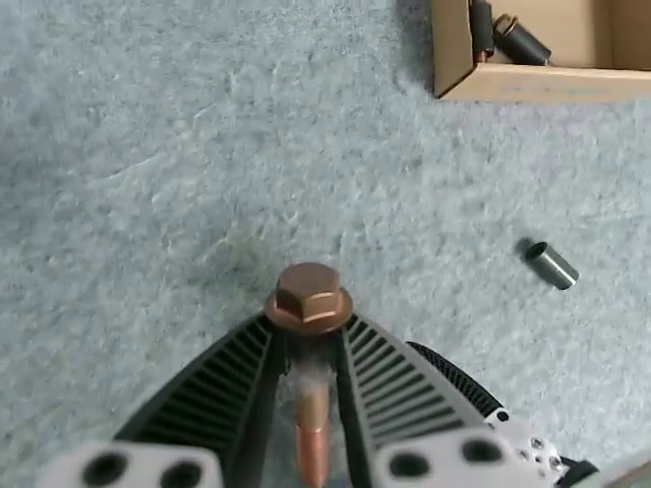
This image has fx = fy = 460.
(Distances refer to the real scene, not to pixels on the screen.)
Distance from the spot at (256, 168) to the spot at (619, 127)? That's roughly 10.9 inches.
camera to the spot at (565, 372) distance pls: Somewhere near 12.9 inches.
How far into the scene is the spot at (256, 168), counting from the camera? It's roughly 11.7 inches from the lens.
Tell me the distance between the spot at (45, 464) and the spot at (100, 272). That's roughly 4.4 inches.
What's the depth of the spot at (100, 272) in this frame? Somewhere near 10.8 inches.
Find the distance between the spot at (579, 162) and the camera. The depth is 13.5 inches.
